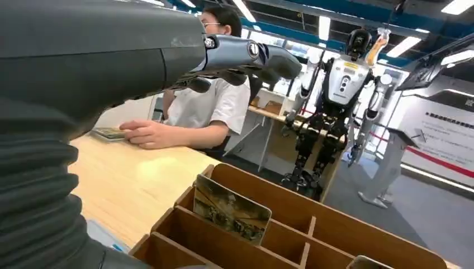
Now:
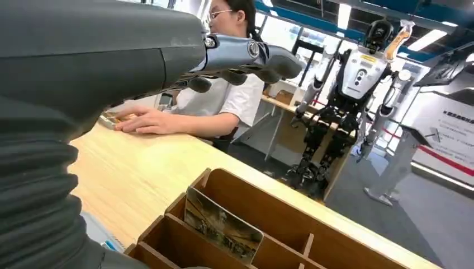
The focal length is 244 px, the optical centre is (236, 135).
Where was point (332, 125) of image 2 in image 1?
[322, 132]
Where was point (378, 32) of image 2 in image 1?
[358, 40]
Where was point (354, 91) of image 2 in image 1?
[340, 97]
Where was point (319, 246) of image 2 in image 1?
[321, 228]
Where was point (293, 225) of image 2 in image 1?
[295, 210]
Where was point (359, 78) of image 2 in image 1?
[344, 84]
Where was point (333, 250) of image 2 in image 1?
[335, 231]
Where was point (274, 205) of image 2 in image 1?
[276, 193]
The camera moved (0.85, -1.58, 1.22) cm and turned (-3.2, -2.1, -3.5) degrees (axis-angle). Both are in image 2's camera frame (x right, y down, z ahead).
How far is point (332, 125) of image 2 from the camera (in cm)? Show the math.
Same point in image 1: (322, 132)
Lens distortion: small
Corrected for the turn = (322, 132) rotated by (3.2, 2.1, 3.5) degrees = (333, 124)
Shift in x = 333 - 332 = 1 px, too small to triangulate
Estimated depth ≈ 206.0 cm
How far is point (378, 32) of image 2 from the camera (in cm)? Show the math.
Same point in image 1: (358, 40)
Lens distortion: small
Corrected for the turn = (358, 40) rotated by (3.2, 2.1, 3.5) degrees = (379, 30)
Shift in y = 30 - 32 = -2 px, too small to triangulate
Estimated depth ≈ 177.1 cm
